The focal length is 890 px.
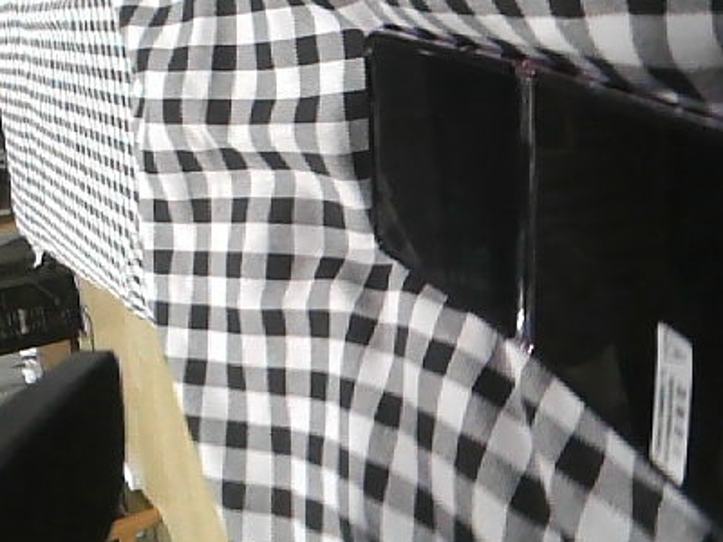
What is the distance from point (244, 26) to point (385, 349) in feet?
0.40

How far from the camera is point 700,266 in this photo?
0.16m

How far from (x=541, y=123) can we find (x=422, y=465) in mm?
104

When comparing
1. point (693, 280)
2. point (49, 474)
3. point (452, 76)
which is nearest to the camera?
point (49, 474)

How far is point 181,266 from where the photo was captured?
345 mm

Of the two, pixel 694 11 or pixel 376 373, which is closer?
pixel 694 11

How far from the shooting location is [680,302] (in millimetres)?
164

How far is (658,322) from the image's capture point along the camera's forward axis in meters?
0.17

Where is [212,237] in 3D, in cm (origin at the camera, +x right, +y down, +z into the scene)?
(-5.4, -1.3, 33.5)

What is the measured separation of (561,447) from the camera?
0.21 metres

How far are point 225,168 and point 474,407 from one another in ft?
0.45

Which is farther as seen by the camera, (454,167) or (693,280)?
(454,167)

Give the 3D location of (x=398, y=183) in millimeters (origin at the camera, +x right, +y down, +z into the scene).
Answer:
(11, -26, 269)

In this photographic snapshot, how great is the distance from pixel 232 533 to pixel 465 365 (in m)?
0.12

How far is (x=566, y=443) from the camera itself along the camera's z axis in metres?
0.21

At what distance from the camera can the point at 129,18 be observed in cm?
34.9

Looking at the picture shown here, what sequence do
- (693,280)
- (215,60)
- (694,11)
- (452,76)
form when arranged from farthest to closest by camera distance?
(215,60) > (452,76) > (693,280) > (694,11)

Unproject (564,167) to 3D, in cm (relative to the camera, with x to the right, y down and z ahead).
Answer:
(4.4, -2.2, 19.0)

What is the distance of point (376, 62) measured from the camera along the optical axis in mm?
263

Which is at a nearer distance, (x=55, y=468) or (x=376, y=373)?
(x=55, y=468)

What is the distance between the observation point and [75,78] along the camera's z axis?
2.781ft

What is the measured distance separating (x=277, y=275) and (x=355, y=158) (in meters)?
0.05

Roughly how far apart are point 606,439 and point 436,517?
0.06 metres
